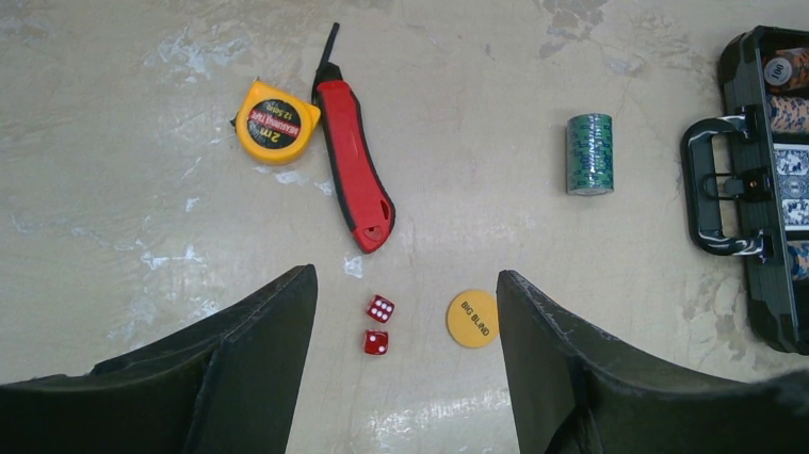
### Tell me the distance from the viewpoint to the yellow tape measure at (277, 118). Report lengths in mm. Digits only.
355

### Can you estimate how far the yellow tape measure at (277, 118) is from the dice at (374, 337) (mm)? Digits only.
185

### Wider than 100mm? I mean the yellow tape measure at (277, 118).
No

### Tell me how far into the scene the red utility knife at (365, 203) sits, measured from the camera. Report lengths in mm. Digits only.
363

